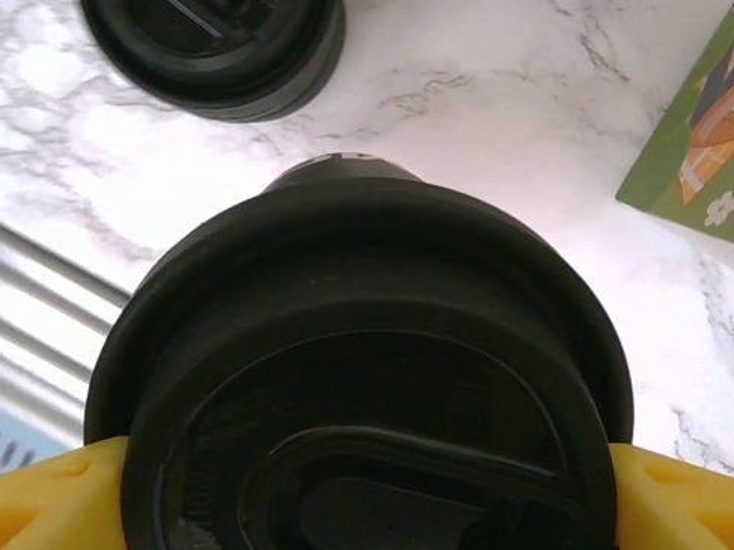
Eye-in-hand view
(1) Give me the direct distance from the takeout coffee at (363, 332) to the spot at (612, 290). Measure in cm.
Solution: 24.3 cm
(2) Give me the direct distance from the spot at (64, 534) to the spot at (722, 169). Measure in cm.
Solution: 22.2 cm
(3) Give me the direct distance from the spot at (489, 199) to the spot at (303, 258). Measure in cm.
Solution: 21.3 cm
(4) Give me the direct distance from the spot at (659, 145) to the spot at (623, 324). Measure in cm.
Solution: 8.8 cm
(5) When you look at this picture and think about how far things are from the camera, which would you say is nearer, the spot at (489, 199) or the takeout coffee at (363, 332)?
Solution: the takeout coffee at (363, 332)
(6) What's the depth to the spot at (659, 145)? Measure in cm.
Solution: 25.9 cm
